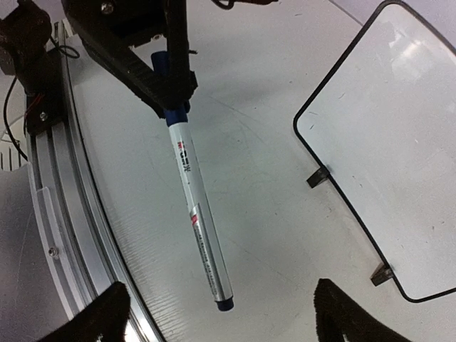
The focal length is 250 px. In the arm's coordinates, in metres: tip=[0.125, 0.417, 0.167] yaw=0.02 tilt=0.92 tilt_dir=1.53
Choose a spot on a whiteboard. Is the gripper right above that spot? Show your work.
Whiteboard: pixel (377, 122)
Spot straight below the gripper: (223, 292)
Error right in the picture: about 0.166 m
Error up in the picture: about 0.146 m
Picture right, in the arm's axes = (cos(yaw), sin(yaw)) = (cos(0.02), sin(0.02)) = (1.000, 0.020)
Picture up, in the arm's axes = (-sin(yaw), cos(yaw)) = (-0.020, 1.000)
Move = error right * picture right + error up * picture up = 0.166 * (1.000, 0.020) + 0.146 * (-0.020, 1.000) = (0.163, 0.149) m
Target = tip + move = (0.125, 0.417) + (0.163, 0.149) = (0.288, 0.566) m
Length of the move = sqrt(0.163^2 + 0.149^2) = 0.221 m
Lined up (within 0.02 m)? 0.221 >= 0.02, so no
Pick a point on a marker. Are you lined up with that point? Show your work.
Marker: pixel (201, 220)
Spot straight below the gripper: (223, 292)
Error right in the picture: about -0.011 m
Error up in the picture: about 0.035 m
Picture right, in the arm's axes = (cos(yaw), sin(yaw)) = (cos(0.02), sin(0.02)) = (1.000, 0.020)
Picture up, in the arm's axes = (-sin(yaw), cos(yaw)) = (-0.020, 1.000)
Move = error right * picture right + error up * picture up = -0.011 * (1.000, 0.020) + 0.035 * (-0.020, 1.000) = (-0.012, 0.035) m
Target = tip + move = (0.125, 0.417) + (-0.012, 0.035) = (0.113, 0.452) m
Length of the move = sqrt((-0.012)^2 + 0.035^2) = 0.037 m
Lined up (within 0.02 m)? 0.037 >= 0.02, so no
